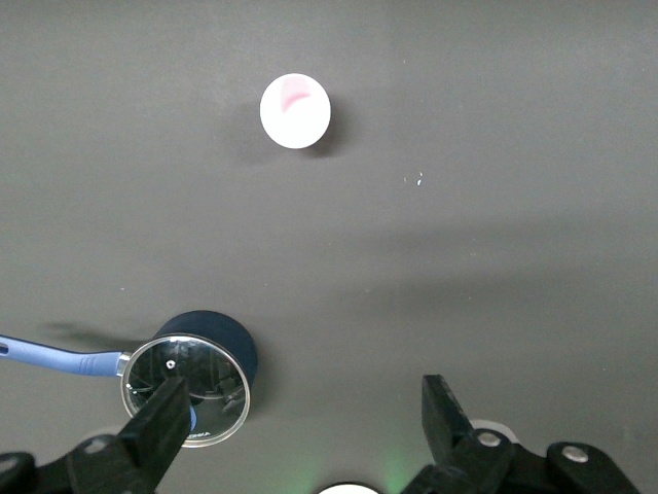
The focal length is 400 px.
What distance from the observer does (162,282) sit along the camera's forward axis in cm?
57.3

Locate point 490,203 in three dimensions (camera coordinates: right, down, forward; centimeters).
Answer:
(21.3, -6.4, 53.2)

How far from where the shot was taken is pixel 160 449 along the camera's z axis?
5.01 inches

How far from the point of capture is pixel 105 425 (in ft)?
2.117

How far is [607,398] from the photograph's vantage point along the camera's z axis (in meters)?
0.614

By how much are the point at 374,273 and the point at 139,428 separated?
46.3 cm

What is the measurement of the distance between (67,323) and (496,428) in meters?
0.683

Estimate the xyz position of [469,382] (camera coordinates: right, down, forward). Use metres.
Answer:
(0.211, 0.201, 0.610)

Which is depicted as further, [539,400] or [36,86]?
[539,400]

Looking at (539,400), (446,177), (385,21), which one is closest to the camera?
(385,21)

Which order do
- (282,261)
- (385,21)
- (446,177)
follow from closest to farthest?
(385,21) < (446,177) < (282,261)

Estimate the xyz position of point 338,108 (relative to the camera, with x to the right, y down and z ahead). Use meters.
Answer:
(0.008, -0.180, 0.502)

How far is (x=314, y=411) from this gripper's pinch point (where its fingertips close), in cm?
50.3

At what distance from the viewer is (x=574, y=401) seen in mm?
617

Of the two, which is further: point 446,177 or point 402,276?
point 402,276

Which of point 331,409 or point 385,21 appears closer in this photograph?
point 385,21

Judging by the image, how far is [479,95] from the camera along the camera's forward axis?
19.44 inches

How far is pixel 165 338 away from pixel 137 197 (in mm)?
194

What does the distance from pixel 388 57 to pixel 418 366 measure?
0.434 m

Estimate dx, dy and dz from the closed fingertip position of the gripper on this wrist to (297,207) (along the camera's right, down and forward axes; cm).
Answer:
(-3.6, -12.2, 37.5)

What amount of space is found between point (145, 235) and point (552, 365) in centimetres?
62.8

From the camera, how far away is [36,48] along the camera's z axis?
1.603 feet

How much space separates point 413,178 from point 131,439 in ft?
1.535

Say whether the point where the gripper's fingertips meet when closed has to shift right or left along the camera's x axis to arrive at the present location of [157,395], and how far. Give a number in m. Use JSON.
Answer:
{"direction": "left", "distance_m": 0.049}

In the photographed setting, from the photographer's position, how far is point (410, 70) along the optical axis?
1.599 feet

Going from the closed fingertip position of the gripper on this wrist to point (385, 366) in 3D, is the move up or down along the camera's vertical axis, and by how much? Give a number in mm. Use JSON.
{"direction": "down", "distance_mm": 113}

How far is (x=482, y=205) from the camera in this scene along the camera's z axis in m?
0.533
